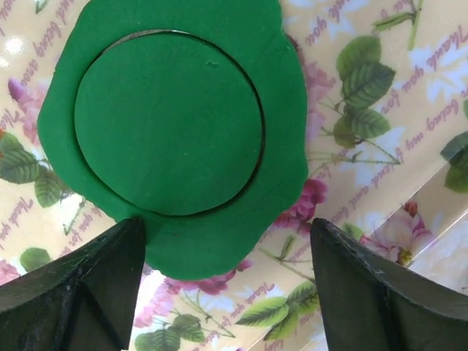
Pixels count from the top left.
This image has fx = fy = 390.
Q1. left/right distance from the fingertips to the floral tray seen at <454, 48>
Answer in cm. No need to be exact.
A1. right by 7 centimeters

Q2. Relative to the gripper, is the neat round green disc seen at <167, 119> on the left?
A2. yes

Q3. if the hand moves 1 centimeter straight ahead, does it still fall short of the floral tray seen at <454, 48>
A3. yes

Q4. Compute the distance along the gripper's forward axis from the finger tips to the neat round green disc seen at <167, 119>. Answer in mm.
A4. 14 millimeters

